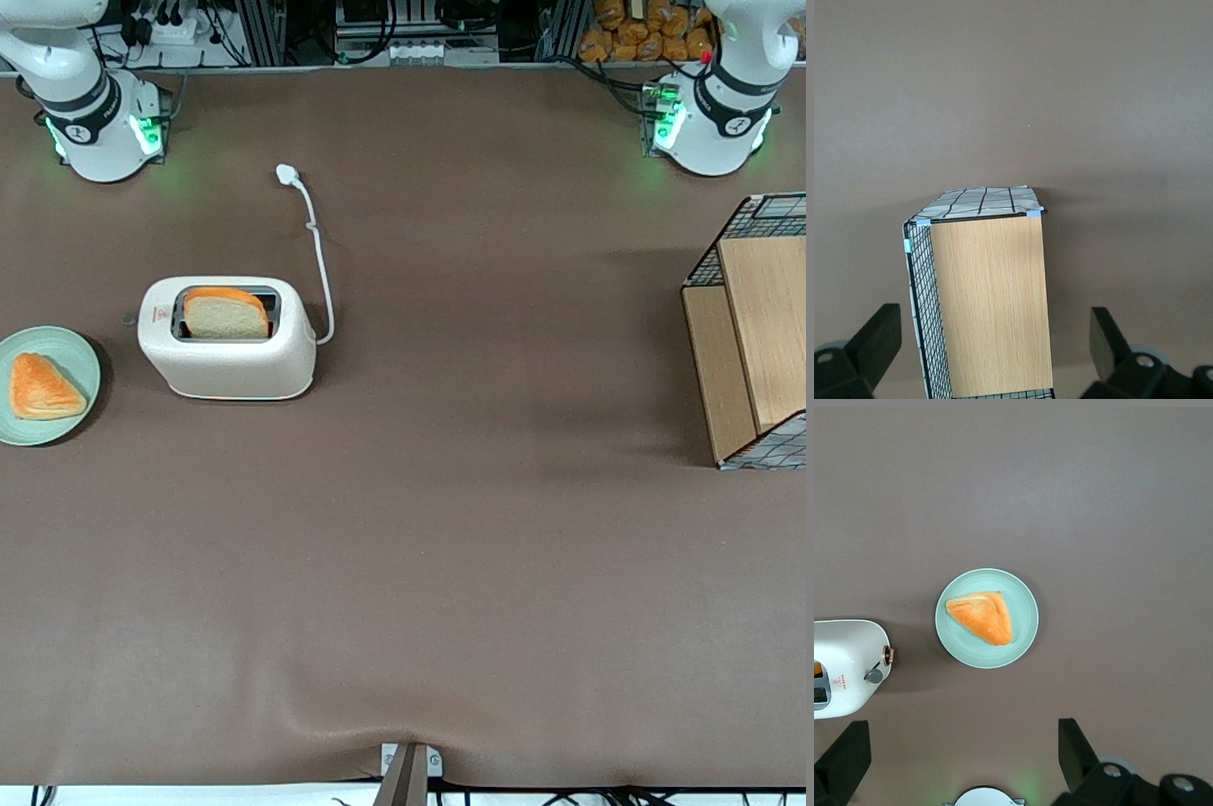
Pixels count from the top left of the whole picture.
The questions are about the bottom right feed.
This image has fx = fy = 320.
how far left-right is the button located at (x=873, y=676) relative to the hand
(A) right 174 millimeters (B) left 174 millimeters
(B) left 174 millimeters
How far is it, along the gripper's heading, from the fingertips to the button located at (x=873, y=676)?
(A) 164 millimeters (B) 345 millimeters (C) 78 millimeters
(B) 345 millimeters
